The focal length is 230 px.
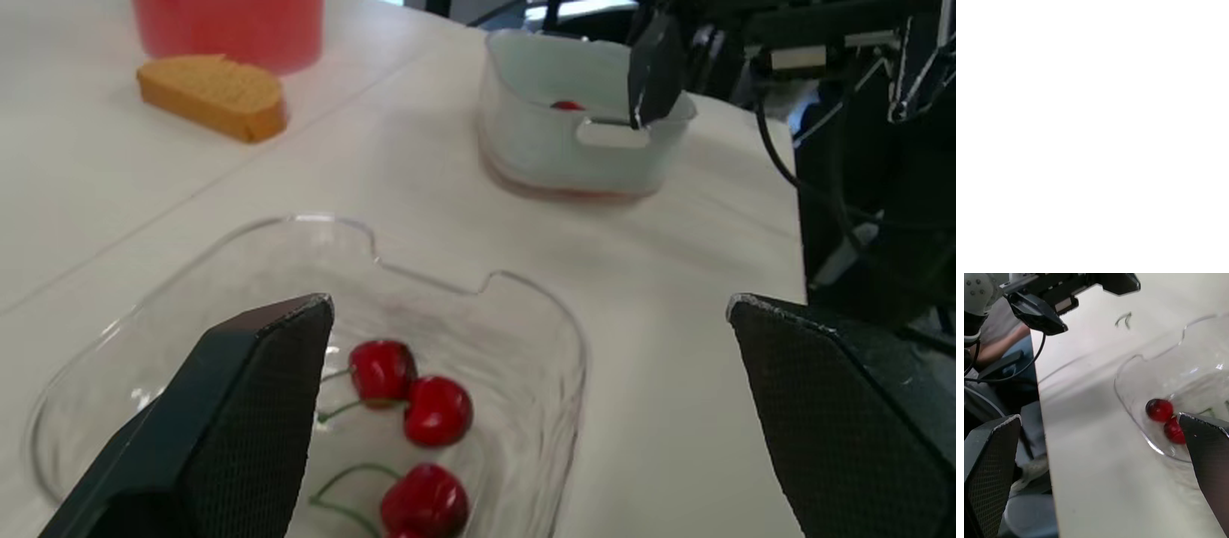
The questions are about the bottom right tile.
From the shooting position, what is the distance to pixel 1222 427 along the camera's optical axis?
78 mm

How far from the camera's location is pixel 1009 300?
0.23 meters

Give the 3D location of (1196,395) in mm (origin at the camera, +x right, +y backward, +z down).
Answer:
(120, -291, -12)

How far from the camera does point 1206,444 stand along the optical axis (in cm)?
8.5

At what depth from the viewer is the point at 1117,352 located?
0.41 meters

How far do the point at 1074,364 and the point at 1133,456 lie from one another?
0.23 meters

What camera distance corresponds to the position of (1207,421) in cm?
8.5

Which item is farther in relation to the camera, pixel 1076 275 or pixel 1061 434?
pixel 1061 434

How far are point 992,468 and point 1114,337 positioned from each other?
39.8 cm

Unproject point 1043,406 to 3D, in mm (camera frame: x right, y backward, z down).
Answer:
(-91, -404, 2)

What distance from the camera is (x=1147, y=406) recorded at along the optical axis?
0.28 metres

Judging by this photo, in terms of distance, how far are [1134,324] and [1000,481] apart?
0.41m

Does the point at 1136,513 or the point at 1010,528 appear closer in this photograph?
the point at 1136,513

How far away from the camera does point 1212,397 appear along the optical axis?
0.922 ft

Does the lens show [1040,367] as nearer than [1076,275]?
No

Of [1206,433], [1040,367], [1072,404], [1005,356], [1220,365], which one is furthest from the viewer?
[1005,356]

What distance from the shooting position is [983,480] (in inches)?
2.48

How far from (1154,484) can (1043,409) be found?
0.751ft

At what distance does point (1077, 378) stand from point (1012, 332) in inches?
27.19

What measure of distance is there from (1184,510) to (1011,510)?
33.4 centimetres

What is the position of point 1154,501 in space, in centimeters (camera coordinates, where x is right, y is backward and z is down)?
(5.7, -23.8, 9.5)

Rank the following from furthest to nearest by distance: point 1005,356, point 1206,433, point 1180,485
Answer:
1. point 1005,356
2. point 1180,485
3. point 1206,433

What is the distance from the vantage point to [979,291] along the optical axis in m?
0.27
